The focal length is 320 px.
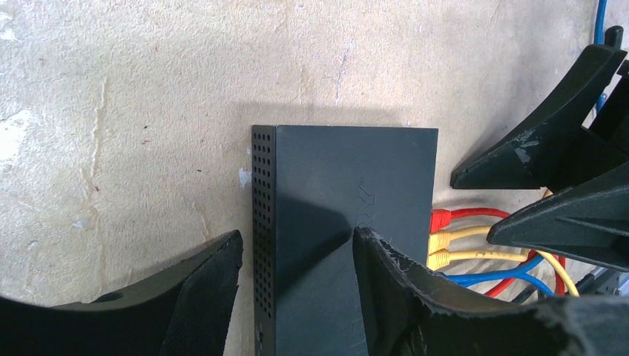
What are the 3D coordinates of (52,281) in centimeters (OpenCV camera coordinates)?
(-9.7, 3.7, 11.5)

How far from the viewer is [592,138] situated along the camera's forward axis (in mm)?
207

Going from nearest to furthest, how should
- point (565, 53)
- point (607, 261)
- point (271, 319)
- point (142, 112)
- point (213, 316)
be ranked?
1. point (213, 316)
2. point (142, 112)
3. point (271, 319)
4. point (607, 261)
5. point (565, 53)

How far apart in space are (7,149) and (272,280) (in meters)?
0.103

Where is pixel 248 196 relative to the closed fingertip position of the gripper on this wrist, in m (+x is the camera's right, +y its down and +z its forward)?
(-0.026, -0.017, 0.002)

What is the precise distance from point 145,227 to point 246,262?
4.9 cm

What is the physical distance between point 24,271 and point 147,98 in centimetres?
7.4

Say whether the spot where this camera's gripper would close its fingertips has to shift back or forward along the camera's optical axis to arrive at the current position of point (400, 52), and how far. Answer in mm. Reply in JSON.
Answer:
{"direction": "forward", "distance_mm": 38}

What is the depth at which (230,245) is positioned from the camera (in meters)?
0.121

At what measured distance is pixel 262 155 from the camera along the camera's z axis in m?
0.136

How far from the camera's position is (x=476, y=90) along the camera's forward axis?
0.759 ft

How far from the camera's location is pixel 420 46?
19.4 centimetres

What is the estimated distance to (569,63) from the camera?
0.302 metres

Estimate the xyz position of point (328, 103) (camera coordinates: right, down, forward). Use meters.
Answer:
(0.004, -0.040, 0.165)

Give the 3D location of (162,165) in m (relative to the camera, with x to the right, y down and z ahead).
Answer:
(-0.064, -0.006, 0.128)

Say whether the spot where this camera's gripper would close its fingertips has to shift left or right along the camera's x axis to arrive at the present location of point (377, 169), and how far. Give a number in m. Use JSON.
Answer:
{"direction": "right", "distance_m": 0.036}

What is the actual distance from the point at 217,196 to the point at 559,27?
1.082ft

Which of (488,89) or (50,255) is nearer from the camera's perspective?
(50,255)

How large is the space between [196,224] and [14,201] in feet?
0.198

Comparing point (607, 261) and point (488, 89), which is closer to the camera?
point (607, 261)

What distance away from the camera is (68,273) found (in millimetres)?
117

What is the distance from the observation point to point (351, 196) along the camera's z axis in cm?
15.1

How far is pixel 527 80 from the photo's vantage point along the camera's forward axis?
267 mm

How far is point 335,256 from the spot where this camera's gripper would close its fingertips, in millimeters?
19

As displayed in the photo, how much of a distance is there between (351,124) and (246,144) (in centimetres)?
6.1

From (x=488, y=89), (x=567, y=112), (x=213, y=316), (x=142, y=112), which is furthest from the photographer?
(x=488, y=89)
